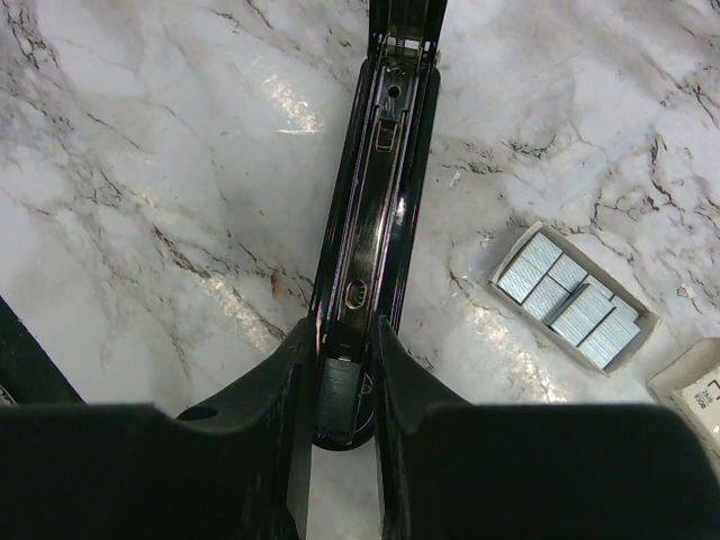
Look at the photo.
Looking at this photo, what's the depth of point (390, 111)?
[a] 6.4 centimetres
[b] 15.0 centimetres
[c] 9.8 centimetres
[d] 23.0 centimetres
b
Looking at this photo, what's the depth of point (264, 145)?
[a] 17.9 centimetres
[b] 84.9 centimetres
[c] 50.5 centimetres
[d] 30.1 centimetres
a
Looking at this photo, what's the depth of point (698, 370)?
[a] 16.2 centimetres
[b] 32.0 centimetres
a
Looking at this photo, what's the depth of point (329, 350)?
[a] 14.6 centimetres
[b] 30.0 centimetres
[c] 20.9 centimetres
a
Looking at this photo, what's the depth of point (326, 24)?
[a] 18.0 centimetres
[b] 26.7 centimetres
a
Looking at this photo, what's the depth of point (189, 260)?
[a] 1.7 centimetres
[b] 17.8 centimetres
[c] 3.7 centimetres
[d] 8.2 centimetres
b
